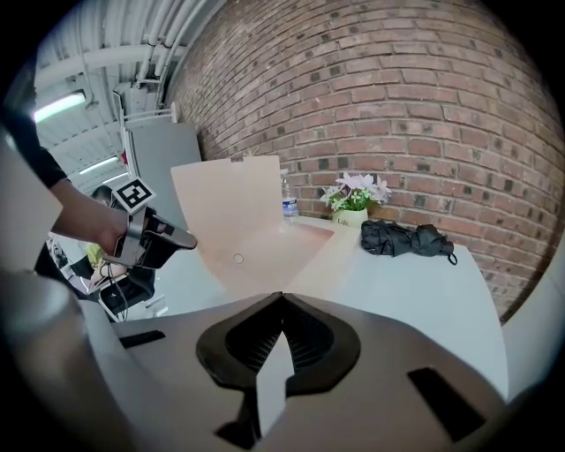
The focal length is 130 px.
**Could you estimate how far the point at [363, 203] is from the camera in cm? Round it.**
39 centimeters

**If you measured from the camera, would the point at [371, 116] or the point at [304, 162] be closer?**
the point at [371, 116]

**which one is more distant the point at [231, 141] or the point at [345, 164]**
the point at [231, 141]

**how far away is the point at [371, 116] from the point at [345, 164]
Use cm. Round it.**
19 centimeters

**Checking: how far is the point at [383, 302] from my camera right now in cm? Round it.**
20 centimeters

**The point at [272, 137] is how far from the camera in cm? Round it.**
56 centimeters

